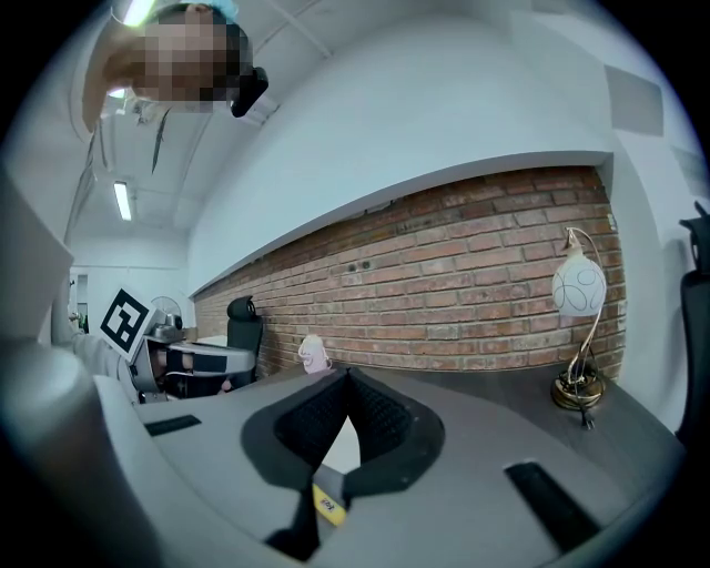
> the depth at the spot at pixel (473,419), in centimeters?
About 27.2 cm.
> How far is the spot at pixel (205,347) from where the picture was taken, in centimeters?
About 15.0 cm.
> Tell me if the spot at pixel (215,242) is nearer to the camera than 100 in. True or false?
True.
